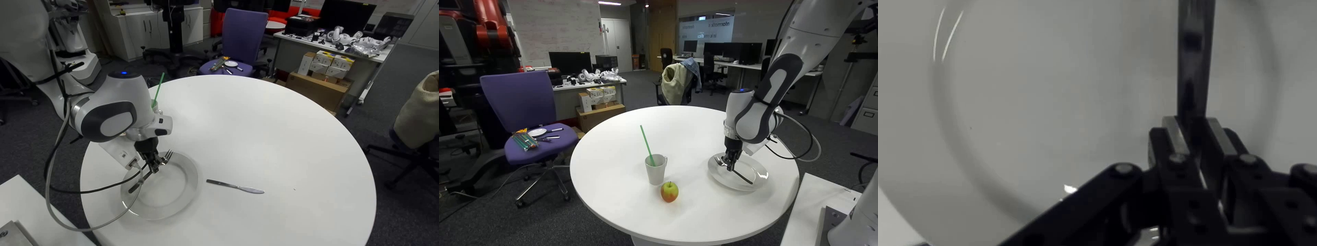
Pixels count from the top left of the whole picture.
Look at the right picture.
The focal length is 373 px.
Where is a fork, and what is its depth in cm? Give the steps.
Pixel: (1197, 9)
Edge pixels: (1178, 17), (1214, 18)
Apparent span = sqrt((1214 - 1178)^2 + (18 - 17)^2) = 36 px
Real span ≈ 1.4 cm
Distance from the camera = focal length * real span / apparent span = 373 * 1.4 / 36 = 14.5 cm
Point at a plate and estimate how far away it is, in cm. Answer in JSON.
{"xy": [1046, 65], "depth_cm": 19.4}
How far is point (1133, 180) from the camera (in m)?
0.116
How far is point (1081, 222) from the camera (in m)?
0.096
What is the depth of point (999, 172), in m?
0.217
